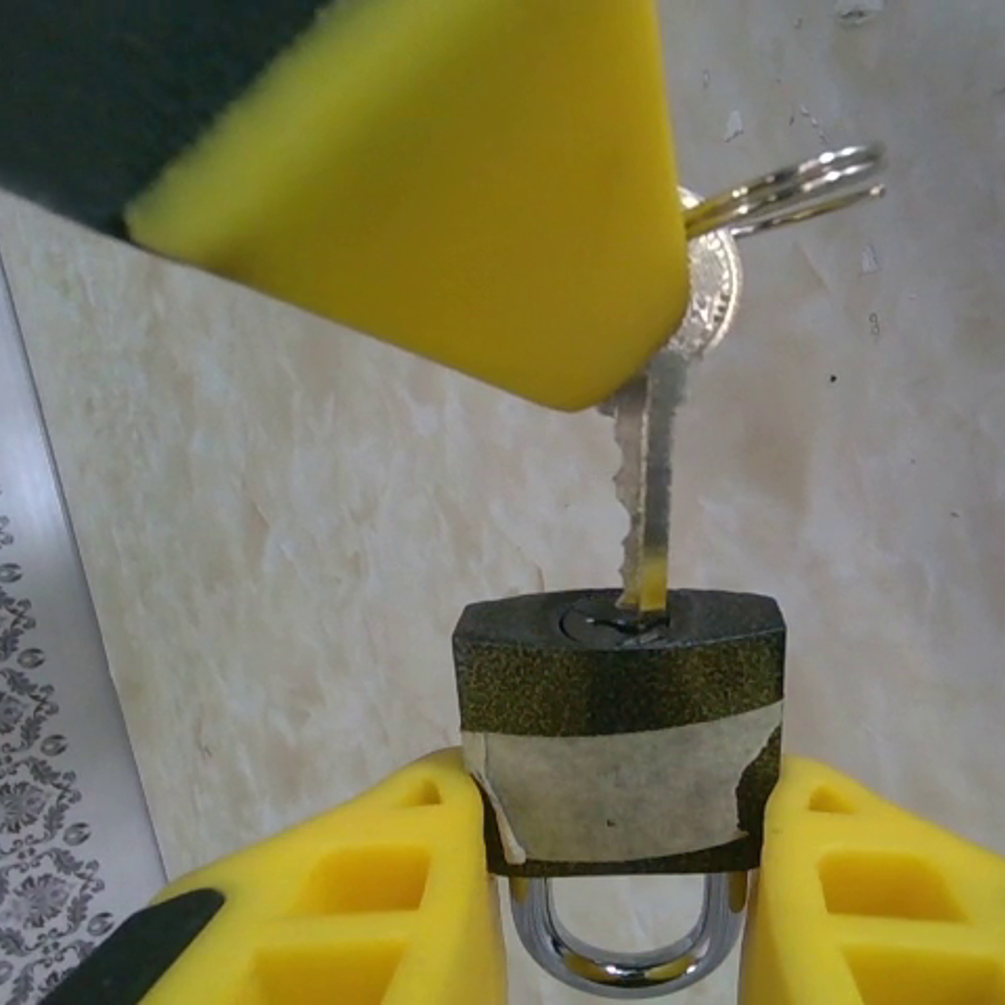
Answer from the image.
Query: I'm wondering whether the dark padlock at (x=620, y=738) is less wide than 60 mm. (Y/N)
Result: Y
